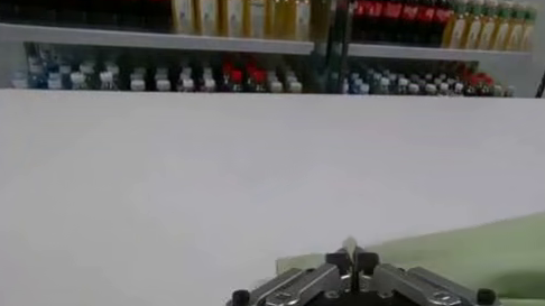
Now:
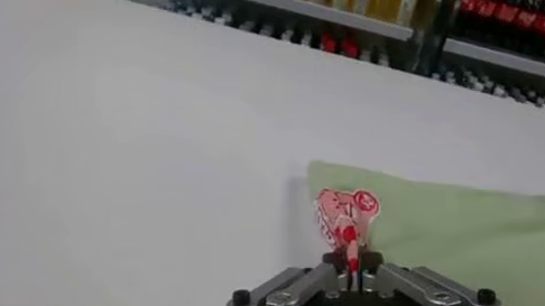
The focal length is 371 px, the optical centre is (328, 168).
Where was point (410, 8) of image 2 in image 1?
[306, 22]
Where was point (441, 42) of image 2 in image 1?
[343, 48]
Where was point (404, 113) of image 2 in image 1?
[380, 140]
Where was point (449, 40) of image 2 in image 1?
[350, 46]
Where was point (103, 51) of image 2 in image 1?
[35, 166]
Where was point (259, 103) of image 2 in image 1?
[248, 176]
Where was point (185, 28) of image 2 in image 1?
[113, 107]
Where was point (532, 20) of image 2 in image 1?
[415, 13]
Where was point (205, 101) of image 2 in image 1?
[193, 193]
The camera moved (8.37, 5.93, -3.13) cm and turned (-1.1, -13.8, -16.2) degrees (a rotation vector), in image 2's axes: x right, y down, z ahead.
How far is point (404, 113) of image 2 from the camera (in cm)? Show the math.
In image 1: (380, 140)
Lens distortion: small
Without the rotation = (380, 140) rotated by (1.1, 13.8, 16.2) degrees = (483, 161)
Shift in x = 483 − 404 = 79 px
Pixels from centre = 483 − 328 = 155 px
Depth = (focal length × move right − pixels from centre × move ahead) ÷ shift = (371 × 8.37 − 155 × (-3.13)) ÷ 79 = (3105.27 − (-485.15)) ÷ 79 = 3590.42 ÷ 79 = 45.4 cm
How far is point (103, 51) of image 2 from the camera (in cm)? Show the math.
In image 1: (35, 166)
Lens distortion: small
Without the rotation = (35, 166) rotated by (1.1, 13.8, 16.2) degrees = (168, 100)
Shift in x = 168 − 103 = 65 px
Pixels from centre = 168 − 328 = -160 px
Depth = (focal length × move right − pixels from centre × move ahead) ÷ shift = (371 × 8.37 − (-160) × (-3.13)) ÷ 65 = (3105.27 − 500.8) ÷ 65 = 2604.47 ÷ 65 = 40.1 cm
